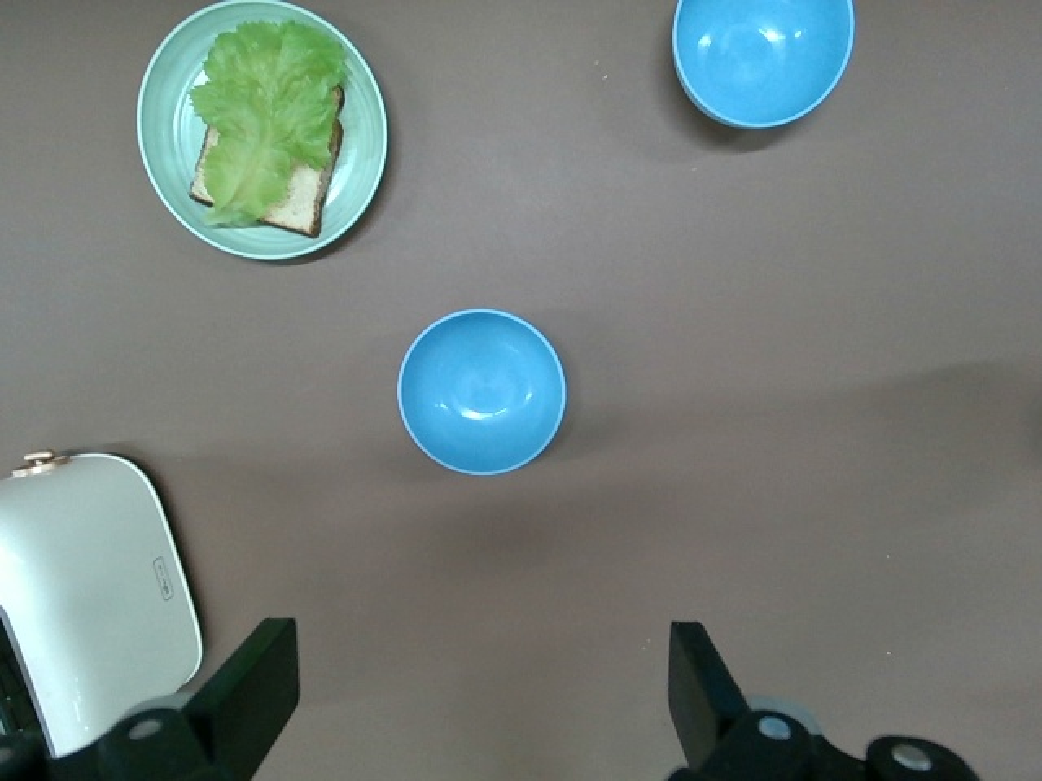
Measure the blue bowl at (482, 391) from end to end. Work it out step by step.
Real size: about 13.8 cm
Endpoints: (398, 392), (565, 392)
Apparent size = 565 - 398 = 167 px
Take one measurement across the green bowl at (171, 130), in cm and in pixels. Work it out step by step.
Real size: about 20.4 cm
Endpoints: (137, 130), (386, 130)
Apparent size = 386 - 137 = 249 px
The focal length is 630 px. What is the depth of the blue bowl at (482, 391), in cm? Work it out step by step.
Distance from the camera = focal length * real size / apparent size = 630 * 13.8 / 167 = 52.1 cm
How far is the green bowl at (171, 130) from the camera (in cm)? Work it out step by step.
Distance from the camera = focal length * real size / apparent size = 630 * 20.4 / 249 = 51.6 cm
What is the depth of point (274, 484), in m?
0.578
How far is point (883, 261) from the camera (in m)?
0.544
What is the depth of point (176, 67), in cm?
51.3
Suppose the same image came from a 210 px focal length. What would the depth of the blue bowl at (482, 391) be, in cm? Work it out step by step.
Distance from the camera = focal length * real size / apparent size = 210 * 13.8 / 167 = 17.4 cm
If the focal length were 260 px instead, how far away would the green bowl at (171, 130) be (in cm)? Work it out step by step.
Distance from the camera = focal length * real size / apparent size = 260 * 20.4 / 249 = 21.3 cm
